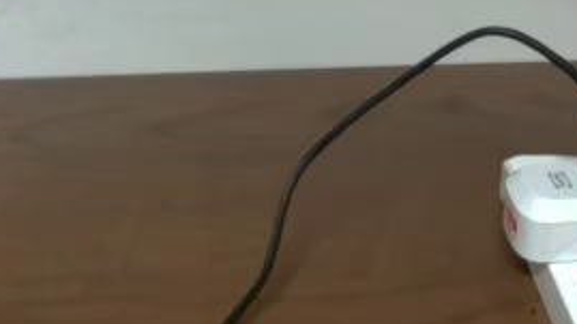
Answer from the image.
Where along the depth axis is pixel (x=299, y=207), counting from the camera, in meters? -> 0.437
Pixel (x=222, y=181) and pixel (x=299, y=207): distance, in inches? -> 2.4
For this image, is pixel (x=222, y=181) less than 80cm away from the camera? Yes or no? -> Yes.
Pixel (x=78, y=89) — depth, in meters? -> 0.617
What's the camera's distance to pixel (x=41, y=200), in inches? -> 18.3
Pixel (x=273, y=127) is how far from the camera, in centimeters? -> 53.2
